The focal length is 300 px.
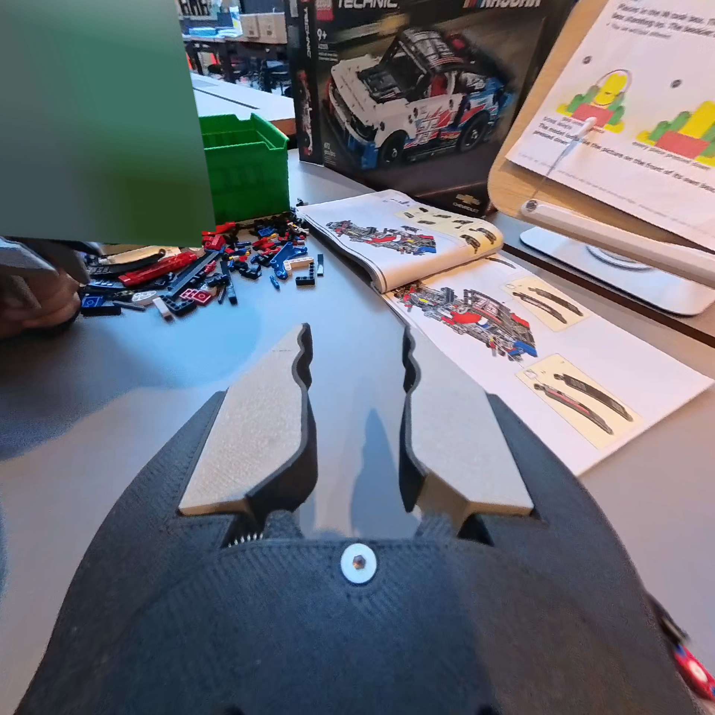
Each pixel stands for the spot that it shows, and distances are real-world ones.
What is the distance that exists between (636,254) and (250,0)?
17.887 ft

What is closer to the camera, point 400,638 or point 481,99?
point 400,638

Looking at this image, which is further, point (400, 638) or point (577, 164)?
point (577, 164)

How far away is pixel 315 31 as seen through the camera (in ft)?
1.664

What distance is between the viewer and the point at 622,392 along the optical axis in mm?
260

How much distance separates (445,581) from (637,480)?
0.253 meters

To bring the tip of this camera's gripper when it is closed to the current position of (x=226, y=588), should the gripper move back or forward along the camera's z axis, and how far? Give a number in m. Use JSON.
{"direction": "back", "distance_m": 0.106}

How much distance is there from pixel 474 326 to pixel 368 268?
0.452ft

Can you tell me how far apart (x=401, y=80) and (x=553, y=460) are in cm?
60.0

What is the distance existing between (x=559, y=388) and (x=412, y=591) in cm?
27.5

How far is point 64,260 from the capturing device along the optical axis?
248 mm

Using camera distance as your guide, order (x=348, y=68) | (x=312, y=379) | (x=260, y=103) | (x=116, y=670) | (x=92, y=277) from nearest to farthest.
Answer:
(x=116, y=670) → (x=312, y=379) → (x=92, y=277) → (x=348, y=68) → (x=260, y=103)

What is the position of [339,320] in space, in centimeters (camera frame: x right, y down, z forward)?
(-2.0, -4.1, 32.6)

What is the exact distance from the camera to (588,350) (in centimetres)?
29.3

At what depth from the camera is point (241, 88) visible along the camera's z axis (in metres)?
1.041

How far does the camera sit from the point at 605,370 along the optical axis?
27.6 centimetres

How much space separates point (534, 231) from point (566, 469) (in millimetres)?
501

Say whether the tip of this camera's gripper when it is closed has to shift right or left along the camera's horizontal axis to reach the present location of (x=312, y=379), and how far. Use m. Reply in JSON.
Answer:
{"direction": "left", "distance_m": 0.040}

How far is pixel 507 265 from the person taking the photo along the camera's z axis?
39.1 centimetres

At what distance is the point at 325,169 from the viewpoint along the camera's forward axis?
0.655 metres

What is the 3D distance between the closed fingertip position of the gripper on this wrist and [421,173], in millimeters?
489

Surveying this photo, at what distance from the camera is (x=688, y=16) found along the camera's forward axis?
0.876ft

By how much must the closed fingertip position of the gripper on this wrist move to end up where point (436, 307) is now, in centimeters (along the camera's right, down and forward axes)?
(8.8, -4.1, 17.8)

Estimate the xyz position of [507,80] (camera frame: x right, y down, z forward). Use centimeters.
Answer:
(18.9, -34.9, 37.8)

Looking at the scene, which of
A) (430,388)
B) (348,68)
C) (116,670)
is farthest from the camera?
(348,68)

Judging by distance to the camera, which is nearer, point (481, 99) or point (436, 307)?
point (436, 307)

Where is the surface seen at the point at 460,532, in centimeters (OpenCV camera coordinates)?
(2.3, 3.9, 6.6)
